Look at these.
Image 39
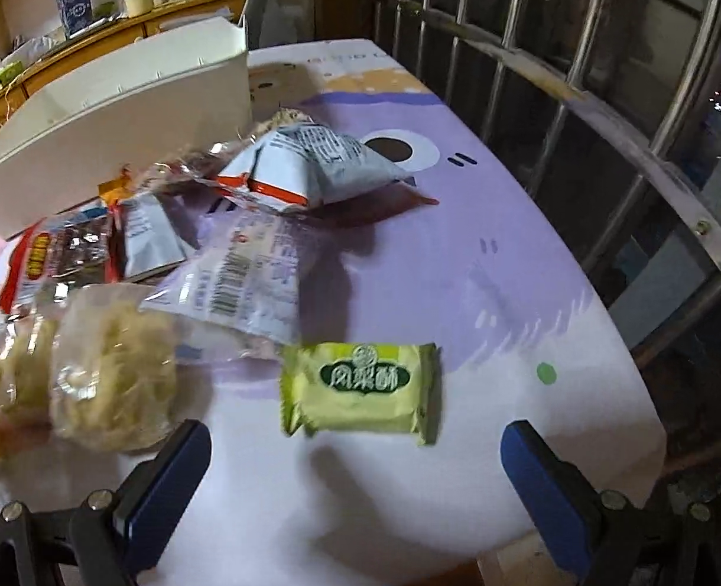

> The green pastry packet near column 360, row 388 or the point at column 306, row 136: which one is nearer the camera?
the green pastry packet near column 360, row 388
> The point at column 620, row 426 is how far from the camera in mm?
156 mm
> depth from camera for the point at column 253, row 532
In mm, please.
130 mm
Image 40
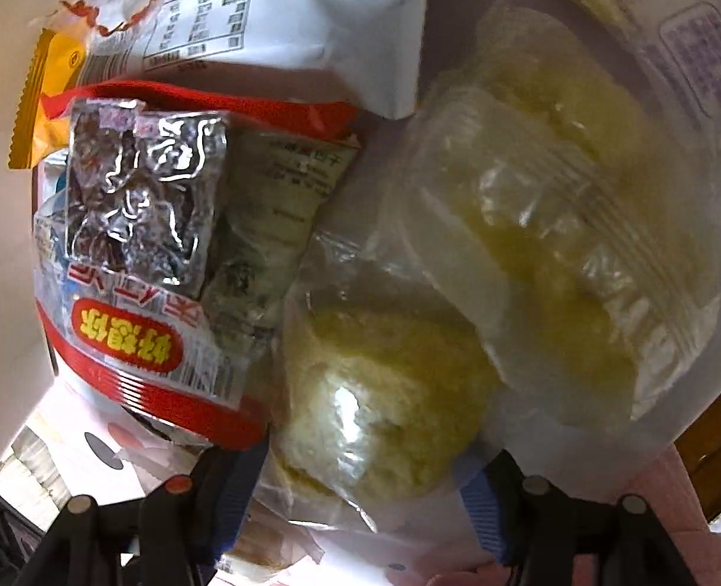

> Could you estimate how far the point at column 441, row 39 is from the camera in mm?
70 mm
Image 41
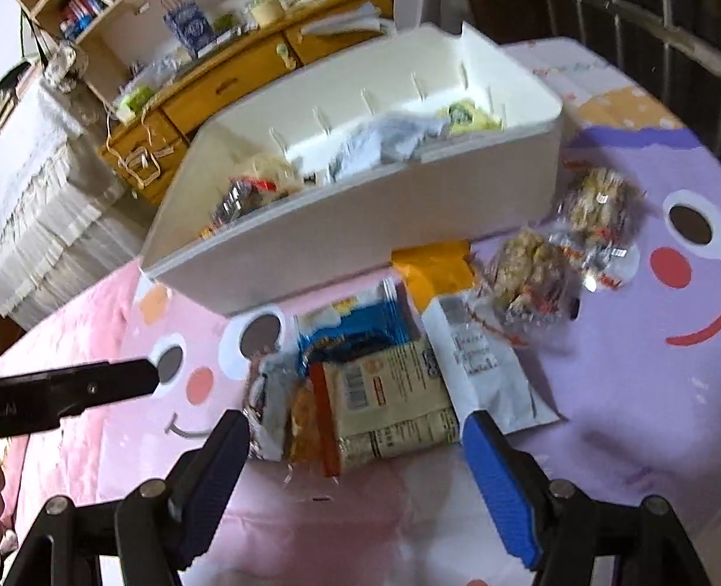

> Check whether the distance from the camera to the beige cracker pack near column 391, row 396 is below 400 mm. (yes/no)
yes
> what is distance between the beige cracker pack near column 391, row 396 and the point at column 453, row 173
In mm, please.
128 mm
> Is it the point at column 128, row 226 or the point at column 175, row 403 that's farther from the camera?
the point at column 128, row 226
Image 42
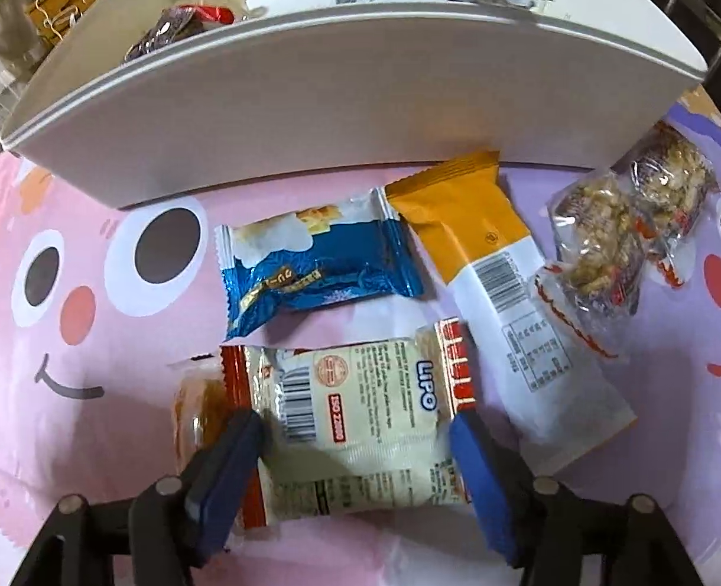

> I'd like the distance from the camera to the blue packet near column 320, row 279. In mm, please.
127 mm
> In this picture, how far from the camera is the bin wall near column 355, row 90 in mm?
112 mm
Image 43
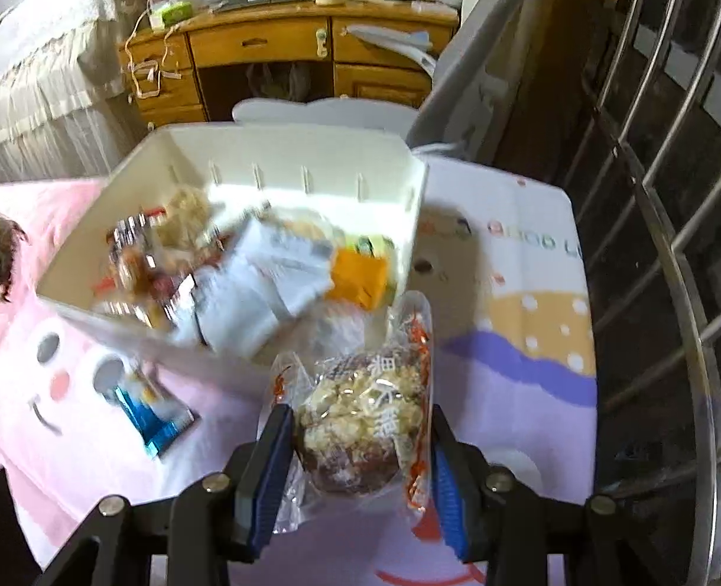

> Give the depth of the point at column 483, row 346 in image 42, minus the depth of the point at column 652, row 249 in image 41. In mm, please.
-59 mm
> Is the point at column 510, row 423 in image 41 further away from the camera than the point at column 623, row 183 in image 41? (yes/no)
no
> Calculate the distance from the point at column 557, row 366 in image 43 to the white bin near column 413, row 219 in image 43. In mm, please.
182 mm
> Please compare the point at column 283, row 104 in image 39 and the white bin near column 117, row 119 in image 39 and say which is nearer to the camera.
the white bin near column 117, row 119 in image 39
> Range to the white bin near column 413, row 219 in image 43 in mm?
258 mm
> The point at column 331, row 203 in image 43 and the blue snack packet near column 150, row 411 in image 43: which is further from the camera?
the point at column 331, row 203 in image 43
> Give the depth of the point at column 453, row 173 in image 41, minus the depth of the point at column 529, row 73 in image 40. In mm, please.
122 mm
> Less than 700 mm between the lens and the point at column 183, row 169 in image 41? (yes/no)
yes
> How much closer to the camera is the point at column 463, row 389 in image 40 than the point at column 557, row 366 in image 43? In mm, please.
199 mm
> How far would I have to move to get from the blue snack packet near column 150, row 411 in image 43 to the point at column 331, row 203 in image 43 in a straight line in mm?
276 mm
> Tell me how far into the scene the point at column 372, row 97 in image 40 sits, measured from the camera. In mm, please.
78 mm
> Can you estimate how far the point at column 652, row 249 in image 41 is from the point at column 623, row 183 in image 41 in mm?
50 mm
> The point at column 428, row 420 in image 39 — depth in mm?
162 mm
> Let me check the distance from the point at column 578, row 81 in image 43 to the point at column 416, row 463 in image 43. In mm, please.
798 mm
